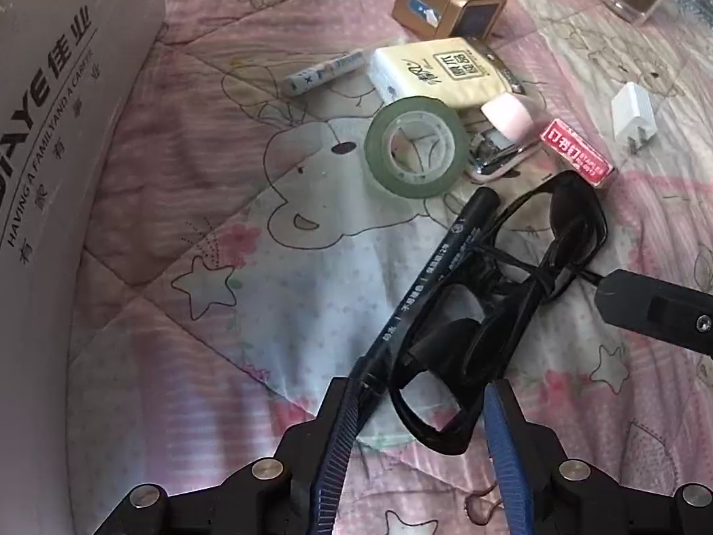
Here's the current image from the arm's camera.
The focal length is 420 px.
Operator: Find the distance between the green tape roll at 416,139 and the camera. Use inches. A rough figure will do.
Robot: About 8 inches
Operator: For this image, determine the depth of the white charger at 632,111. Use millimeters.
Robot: About 246 millimeters
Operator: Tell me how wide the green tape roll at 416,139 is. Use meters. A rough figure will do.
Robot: About 0.05 meters
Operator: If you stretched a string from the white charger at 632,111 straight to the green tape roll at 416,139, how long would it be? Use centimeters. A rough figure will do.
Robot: About 16 centimeters
